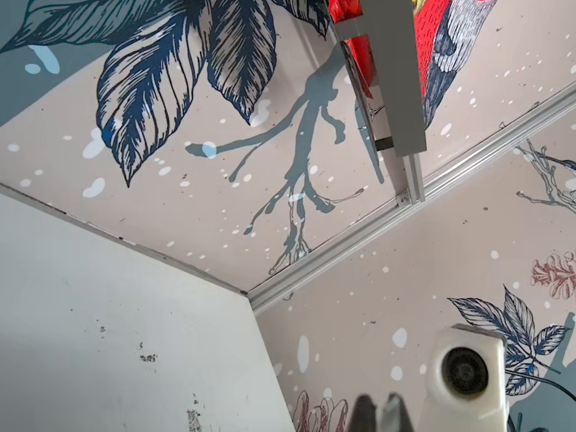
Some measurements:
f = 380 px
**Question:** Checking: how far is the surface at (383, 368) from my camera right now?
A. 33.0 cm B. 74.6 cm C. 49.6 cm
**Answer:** B

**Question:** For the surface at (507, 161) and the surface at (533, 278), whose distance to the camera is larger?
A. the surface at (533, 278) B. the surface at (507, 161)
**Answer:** B

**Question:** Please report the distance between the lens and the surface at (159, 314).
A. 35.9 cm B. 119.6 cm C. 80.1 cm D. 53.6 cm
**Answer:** D

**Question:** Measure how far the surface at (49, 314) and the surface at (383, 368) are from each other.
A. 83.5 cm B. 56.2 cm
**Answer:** B

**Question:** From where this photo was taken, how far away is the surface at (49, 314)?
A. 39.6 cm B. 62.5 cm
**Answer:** A

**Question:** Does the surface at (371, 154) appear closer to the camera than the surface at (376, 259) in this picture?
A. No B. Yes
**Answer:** B

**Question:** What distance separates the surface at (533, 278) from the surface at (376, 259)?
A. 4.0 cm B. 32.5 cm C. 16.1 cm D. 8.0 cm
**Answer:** B

